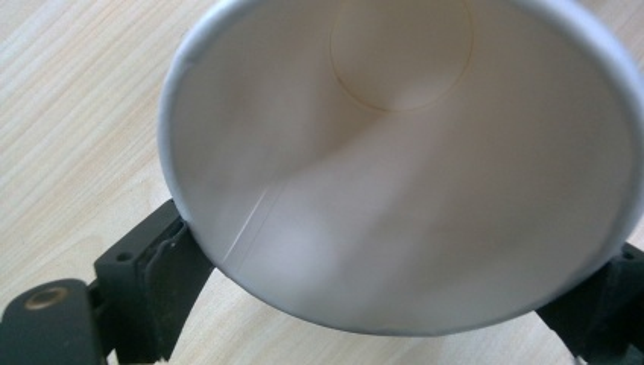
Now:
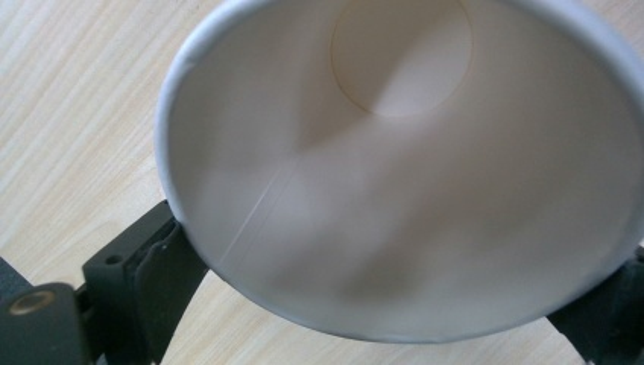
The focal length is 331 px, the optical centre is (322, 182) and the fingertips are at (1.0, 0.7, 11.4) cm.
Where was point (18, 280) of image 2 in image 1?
out of view
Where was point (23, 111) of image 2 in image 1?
[19, 130]
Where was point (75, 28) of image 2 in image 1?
[85, 56]
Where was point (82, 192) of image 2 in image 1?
[67, 206]
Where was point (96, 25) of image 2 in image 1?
[106, 54]
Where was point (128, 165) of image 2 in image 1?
[119, 177]
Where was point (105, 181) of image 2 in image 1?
[94, 194]
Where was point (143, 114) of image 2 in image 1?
[140, 130]
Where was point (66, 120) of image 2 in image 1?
[62, 137]
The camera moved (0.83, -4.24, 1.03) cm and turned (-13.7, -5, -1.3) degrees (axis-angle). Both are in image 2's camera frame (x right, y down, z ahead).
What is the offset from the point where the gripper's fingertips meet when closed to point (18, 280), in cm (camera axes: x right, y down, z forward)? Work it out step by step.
Same point in image 1: out of view, so can't triangulate
Depth ≈ 20.7 cm
Right of the camera ≈ -19.2 cm
Down from the camera ≈ 6.2 cm
From the fingertips = (right, down, depth) - fingertips = (-19.2, 6.2, 20.7) - (1.0, 0.7, 11.4) = (-20.2, 5.5, 9.3) cm
Between the fingers? no
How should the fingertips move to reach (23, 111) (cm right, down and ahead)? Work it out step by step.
Same point in image 1: (19, 130)
Lens distortion: small
Corrected for the turn = (19, 130) rotated by (13.7, 5, 1.3) degrees = (52, 45)
Disparity in y = 45 - 111 = -66 px
Pixels from centre = 45 - 182 = -137 px
Depth = (focal length · move down - pixels from centre · move ahead) / disparity = (331 · (-4.24) - (-137) · 1.03) / (-66) = (-1403.44 - (-141.11)) / (-66) = -1262.33 / (-66) = 19.1 cm
Right of the camera = (x - centre x) · depth / focal length = (23 - 322) · 19.1 / 331 = -17.3 cm
Down from the camera = (y - centre y) · depth / focal length = (111 - 182) · 19.1 / 331 = -4.1 cm
From the fingertips = (right, down, depth) - fingertips = (-17.3, -4.1, 19.1) - (1.0, 0.7, 11.4) = (-18.3, -4.8, 7.7) cm
Between the fingers? no
